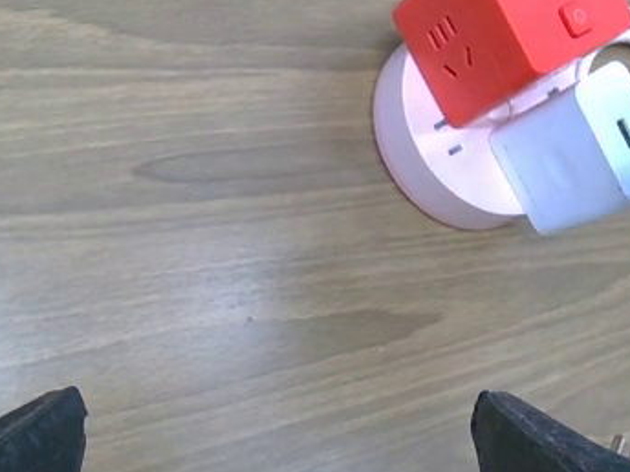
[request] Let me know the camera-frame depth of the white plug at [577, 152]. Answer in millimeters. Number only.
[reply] 289
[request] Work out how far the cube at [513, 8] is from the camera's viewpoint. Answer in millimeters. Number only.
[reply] 272
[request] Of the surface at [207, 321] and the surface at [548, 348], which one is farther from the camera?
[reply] surface at [548, 348]
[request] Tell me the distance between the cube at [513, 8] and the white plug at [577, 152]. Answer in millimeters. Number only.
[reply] 61
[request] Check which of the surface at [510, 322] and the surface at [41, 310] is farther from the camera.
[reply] surface at [510, 322]
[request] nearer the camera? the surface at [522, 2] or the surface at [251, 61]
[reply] surface at [522, 2]
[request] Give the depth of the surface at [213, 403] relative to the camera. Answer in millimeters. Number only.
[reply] 286
